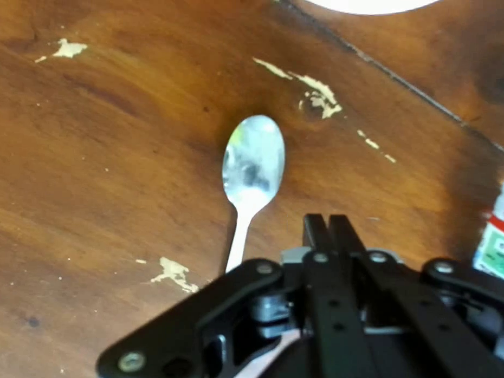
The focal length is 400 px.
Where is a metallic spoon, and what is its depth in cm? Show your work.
Pixel: (253, 160)
Endpoints: (225, 193), (276, 193)
Apparent span = 276 - 225 = 51 px
True span: about 2.6 cm
Distance = focal length * true span / apparent span = 400 * 2.6 / 51 = 20.4 cm
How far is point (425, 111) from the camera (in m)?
0.205
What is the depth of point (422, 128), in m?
0.207
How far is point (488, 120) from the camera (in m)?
0.209
